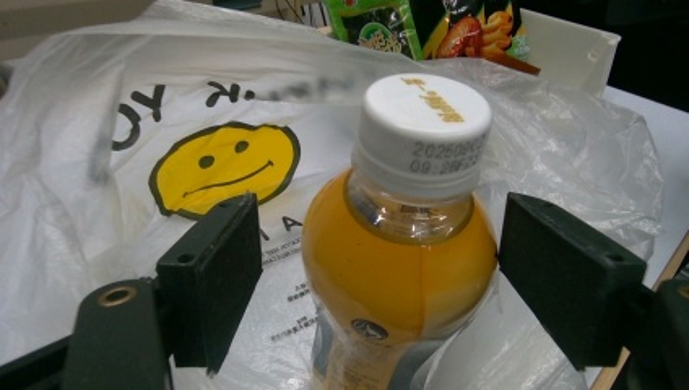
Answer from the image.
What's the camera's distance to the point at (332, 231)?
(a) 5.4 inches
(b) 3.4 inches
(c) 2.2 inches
(b) 3.4 inches
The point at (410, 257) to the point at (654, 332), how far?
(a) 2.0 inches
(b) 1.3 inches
(a) 2.0 inches
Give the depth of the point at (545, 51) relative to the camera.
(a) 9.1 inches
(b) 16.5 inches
(b) 16.5 inches
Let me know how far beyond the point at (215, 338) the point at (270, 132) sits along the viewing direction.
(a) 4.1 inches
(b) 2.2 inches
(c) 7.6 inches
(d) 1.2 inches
(c) 7.6 inches
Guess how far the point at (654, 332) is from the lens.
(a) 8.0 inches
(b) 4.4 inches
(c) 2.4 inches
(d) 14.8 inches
(c) 2.4 inches
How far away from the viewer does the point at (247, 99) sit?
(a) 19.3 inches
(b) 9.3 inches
(b) 9.3 inches
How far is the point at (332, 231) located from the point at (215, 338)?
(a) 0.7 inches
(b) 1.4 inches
(b) 1.4 inches
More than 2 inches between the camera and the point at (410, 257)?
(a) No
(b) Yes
(b) Yes
